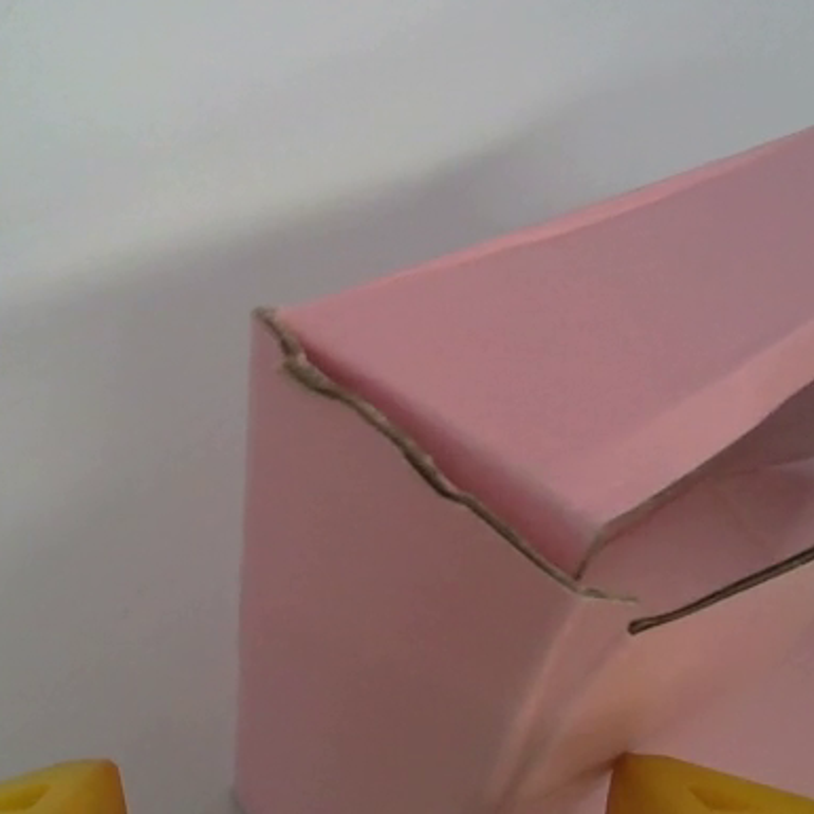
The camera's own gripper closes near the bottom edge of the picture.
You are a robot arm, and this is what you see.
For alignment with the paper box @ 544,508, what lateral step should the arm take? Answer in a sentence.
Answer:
Seen from the wrist camera, the paper box @ 544,508 is offset from the fingertips by 13 millimeters right.
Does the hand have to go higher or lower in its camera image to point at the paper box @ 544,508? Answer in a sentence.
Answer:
To be aimed dead at the paper box @ 544,508, I should move in my camera view up.
